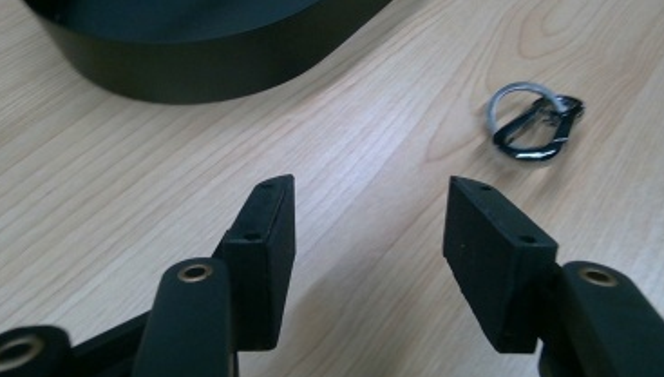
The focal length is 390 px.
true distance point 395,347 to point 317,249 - 0.038 m
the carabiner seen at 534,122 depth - 0.148 m
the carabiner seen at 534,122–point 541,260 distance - 0.097 m
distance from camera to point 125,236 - 0.131 m
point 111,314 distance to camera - 0.118 m
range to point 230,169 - 0.144 m
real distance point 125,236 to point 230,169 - 0.041 m
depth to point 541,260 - 0.069 m
